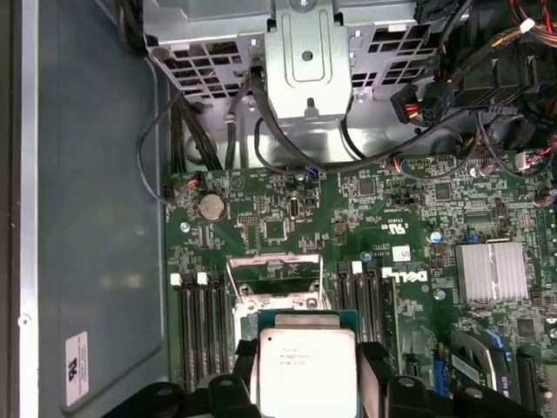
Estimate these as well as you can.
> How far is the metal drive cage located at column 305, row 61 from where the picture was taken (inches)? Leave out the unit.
7.8
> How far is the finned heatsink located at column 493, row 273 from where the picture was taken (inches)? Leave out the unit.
9.8
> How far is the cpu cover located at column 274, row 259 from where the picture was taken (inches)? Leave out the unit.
10.3
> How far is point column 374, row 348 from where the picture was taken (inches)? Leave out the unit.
5.5
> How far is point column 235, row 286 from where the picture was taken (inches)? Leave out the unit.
10.6
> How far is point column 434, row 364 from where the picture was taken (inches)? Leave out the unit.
10.1
